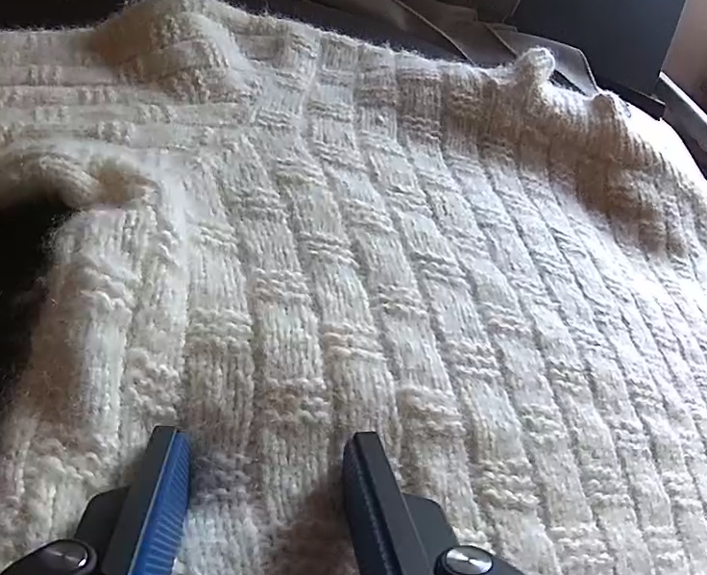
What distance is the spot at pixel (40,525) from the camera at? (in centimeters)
9 cm

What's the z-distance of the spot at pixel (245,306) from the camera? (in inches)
6 in

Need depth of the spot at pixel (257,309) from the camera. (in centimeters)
15 cm

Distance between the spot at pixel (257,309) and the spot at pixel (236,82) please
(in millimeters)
112 mm

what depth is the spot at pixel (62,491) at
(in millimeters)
102 mm

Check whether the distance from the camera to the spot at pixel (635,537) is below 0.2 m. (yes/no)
yes

